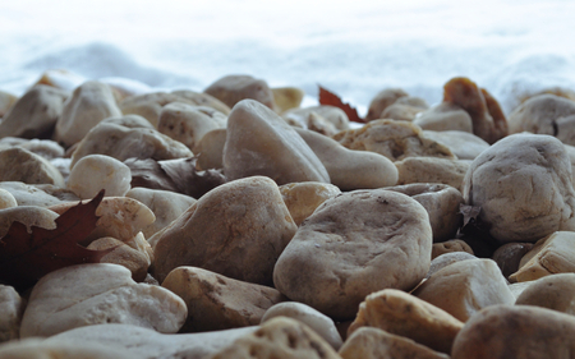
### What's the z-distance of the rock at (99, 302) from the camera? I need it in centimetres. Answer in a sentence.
I'd estimate 39.3cm.

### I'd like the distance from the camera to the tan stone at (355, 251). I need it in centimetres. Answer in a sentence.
Its depth is about 42.2cm.

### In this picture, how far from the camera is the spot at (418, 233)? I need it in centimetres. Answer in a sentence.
The camera is 42.5cm from the spot at (418, 233).

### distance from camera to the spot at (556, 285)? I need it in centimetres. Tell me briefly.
Estimated at 39.9cm.

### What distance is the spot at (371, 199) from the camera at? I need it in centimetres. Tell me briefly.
Around 45.3cm.

